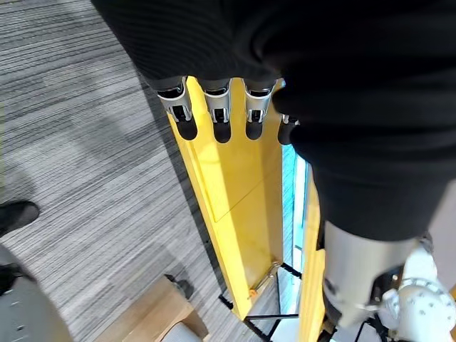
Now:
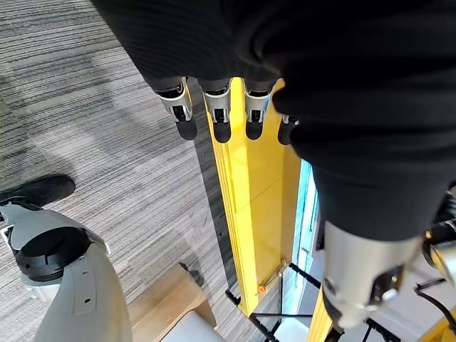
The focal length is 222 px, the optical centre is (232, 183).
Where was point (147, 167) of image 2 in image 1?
[117, 183]
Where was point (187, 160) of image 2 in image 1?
[162, 172]
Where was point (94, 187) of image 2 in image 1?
[61, 209]
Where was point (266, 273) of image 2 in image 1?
[258, 276]
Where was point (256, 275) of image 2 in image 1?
[247, 279]
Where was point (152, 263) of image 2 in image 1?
[134, 278]
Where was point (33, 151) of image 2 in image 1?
out of view
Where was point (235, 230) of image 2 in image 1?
[217, 239]
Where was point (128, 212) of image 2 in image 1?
[102, 230]
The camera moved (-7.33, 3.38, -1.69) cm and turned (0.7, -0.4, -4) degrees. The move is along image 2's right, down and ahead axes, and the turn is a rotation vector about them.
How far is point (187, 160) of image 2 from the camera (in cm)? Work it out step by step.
In image 1: (162, 172)
Lens distortion: small
Corrected for the turn = (162, 172) rotated by (-0.7, 0.4, 4) degrees = (165, 170)
Disparity in x = 165 - 187 = -22 px
Pixels from centre = 165 - 232 = -67 px
Depth = (focal length · move right - pixels from centre · move ahead) / disparity = (222 · (-7.33) - (-67) · (-1.69)) / (-22) = (-1627.26 - 113.23) / (-22) = -1740.49 / (-22) = 79.1 cm
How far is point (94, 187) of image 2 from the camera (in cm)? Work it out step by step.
In image 1: (61, 209)
Lens distortion: small
Corrected for the turn = (61, 209) rotated by (-0.7, 0.4, 4) degrees = (62, 200)
Disparity in x = 62 - 94 = -32 px
Pixels from centre = 62 - 232 = -170 px
Depth = (focal length · move right - pixels from centre · move ahead) / disparity = (222 · (-7.33) - (-170) · (-1.69)) / (-32) = (-1627.26 - 287.3) / (-32) = -1914.56 / (-32) = 59.8 cm
